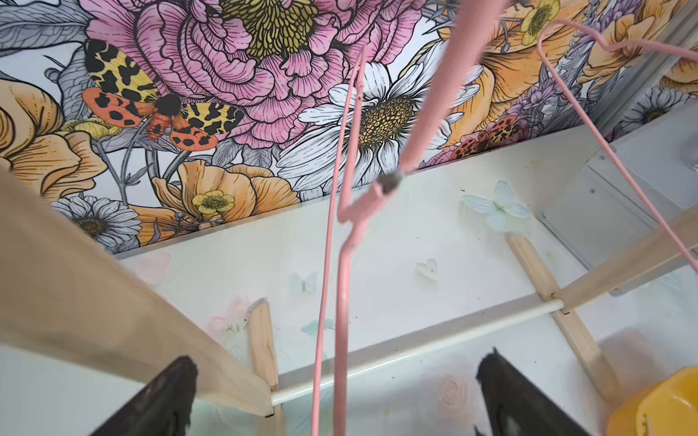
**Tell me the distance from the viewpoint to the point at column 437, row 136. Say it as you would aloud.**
fifty-five centimetres

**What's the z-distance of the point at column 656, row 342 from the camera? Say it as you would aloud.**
forty-five centimetres

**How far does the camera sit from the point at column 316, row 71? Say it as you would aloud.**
thirty-six centimetres

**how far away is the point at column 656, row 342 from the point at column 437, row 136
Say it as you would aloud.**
forty-three centimetres

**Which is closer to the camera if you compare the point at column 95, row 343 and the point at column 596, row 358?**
the point at column 95, row 343

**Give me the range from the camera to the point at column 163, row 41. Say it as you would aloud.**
twenty-seven centimetres

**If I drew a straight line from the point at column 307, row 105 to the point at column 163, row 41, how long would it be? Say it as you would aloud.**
seventeen centimetres

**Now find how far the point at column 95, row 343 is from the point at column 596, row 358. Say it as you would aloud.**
fifty-five centimetres

